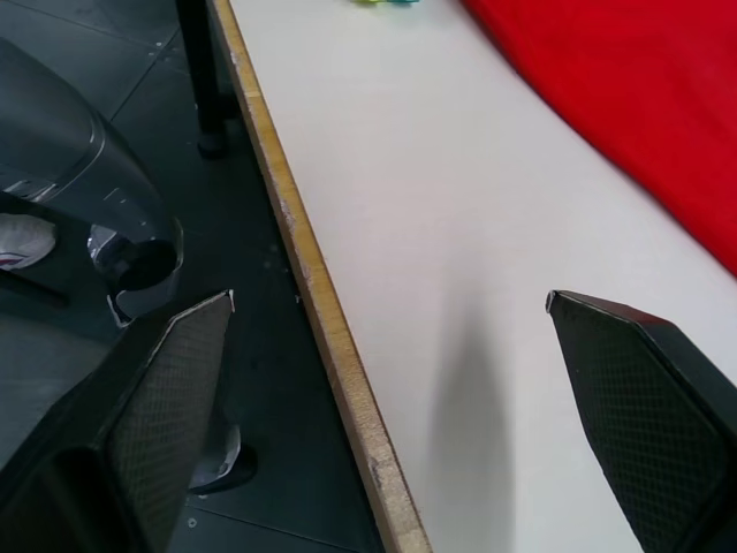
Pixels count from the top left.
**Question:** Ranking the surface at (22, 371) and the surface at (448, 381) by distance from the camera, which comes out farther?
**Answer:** the surface at (22, 371)

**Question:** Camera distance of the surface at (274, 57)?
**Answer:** about 17.8cm

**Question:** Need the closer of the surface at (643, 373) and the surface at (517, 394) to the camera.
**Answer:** the surface at (643, 373)

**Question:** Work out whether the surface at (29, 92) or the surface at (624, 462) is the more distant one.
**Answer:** the surface at (29, 92)

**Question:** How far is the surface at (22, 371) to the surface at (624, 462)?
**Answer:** about 26.8cm

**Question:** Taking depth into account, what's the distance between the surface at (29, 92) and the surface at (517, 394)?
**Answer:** about 40.7cm

